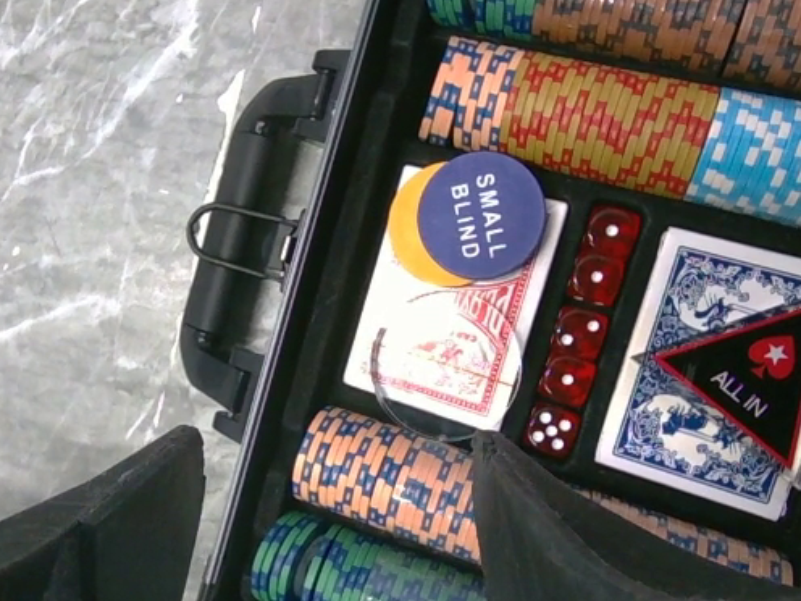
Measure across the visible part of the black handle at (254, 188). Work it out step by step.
Real size ≈ 13.5 cm
Edges: (198, 389), (285, 78)
Size in pixels = √((285 - 198)² + (389 - 78)²) = 323 px
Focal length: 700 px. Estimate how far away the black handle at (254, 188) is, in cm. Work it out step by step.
Depth = focal length · real size / size in pixels = 700 · 13.5 / 323 = 29.3 cm
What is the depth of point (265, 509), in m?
0.276
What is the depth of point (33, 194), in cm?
35.4
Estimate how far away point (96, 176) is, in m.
0.344
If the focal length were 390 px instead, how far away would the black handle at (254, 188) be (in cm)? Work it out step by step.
Depth = focal length · real size / size in pixels = 390 · 13.5 / 323 = 16.3 cm
